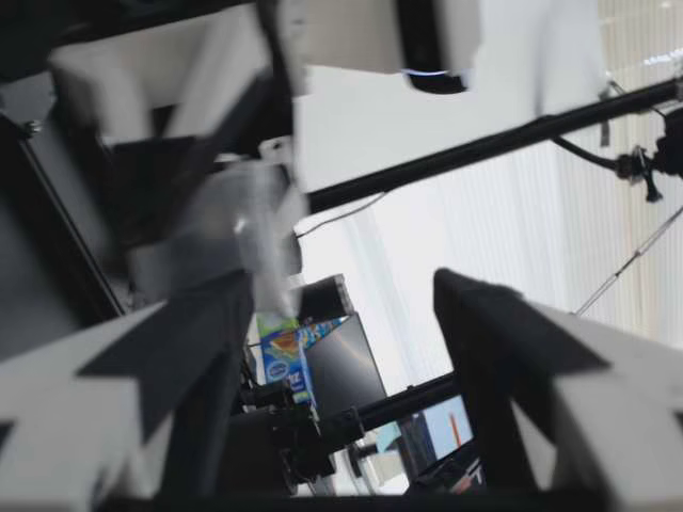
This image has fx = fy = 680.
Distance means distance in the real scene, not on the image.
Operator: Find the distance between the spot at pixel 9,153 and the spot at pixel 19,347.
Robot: 5.8 in
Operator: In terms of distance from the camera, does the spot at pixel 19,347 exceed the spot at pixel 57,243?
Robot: no
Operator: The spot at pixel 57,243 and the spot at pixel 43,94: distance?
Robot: 4.6 in
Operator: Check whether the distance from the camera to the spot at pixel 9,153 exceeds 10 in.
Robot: yes
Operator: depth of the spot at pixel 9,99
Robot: 18.6 in
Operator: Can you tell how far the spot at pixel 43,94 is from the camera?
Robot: 20.9 in
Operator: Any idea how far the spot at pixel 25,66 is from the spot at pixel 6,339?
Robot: 7.2 in
